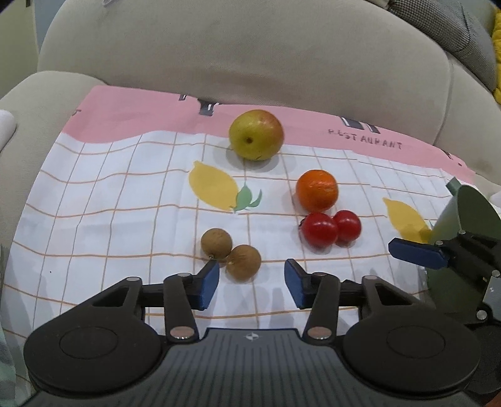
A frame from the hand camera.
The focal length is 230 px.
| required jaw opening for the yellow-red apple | 6.3 cm |
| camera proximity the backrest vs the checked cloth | the checked cloth |
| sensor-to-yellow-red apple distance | 24.1 cm |
